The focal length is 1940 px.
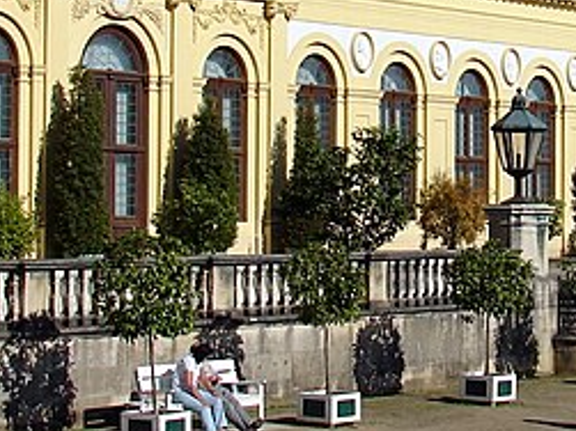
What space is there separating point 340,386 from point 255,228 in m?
8.19

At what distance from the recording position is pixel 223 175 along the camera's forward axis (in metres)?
30.9

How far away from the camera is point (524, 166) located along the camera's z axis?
27.2 metres

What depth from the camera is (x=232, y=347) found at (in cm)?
2381

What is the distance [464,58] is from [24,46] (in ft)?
38.0

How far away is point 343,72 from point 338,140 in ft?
4.09

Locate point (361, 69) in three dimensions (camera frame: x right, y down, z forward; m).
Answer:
(1.34, -2.66, 35.46)

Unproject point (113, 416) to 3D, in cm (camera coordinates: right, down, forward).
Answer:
(-195, 224, 2211)

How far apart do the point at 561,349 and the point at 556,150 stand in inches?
483

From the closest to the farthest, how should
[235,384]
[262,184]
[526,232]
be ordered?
[235,384]
[526,232]
[262,184]

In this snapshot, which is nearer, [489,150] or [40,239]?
[40,239]

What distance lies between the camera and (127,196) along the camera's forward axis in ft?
102

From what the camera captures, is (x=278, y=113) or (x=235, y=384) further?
(x=278, y=113)

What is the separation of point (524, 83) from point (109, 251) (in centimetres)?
1872

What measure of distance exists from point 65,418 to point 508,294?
6892 mm

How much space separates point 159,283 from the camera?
848 inches

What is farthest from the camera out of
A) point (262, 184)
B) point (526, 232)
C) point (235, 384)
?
point (262, 184)

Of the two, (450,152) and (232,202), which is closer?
(232,202)

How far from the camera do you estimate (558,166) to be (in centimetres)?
4047

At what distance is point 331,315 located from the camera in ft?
77.3

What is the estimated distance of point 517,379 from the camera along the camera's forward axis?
89.4 feet

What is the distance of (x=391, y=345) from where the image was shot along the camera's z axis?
2595cm

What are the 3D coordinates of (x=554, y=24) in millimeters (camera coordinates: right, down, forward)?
(5549, -3992, 40201)
